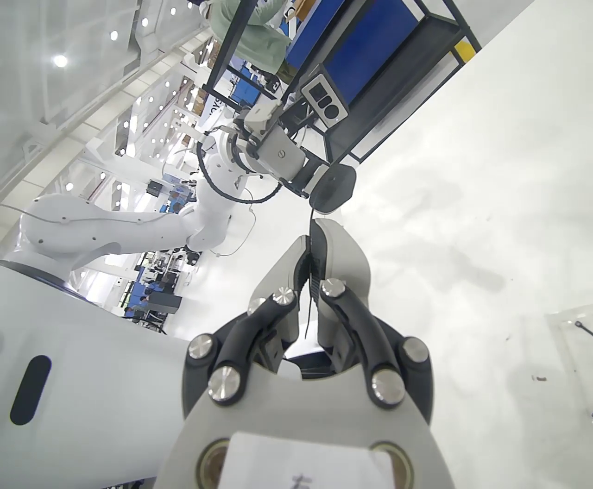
Work out how far the spot at pixel (114, 90) is from the spot at pixel (191, 63). Answer in metres. Reply in plain English.

The distance from the spot at pixel (114, 90) to the spot at pixel (191, 63) is 2.019 m.

Can you tell how far the spot at pixel (159, 362) is from the camera (metres)? Reply in plain English.

The spot at pixel (159, 362) has a depth from the camera of 0.328 m.

how far between the spot at pixel (159, 362) and the spot at pixel (419, 281)
Answer in metres. Reply in plain English.

The spot at pixel (159, 362) and the spot at pixel (419, 281) are 0.422 m apart.

What's the spatial distance between the spot at pixel (294, 276) and the spot at pixel (461, 393) (metres)? Reply in plain English.

Measured in 3D, the distance from the spot at pixel (294, 276) to the spot at pixel (461, 393) is 0.277 m.

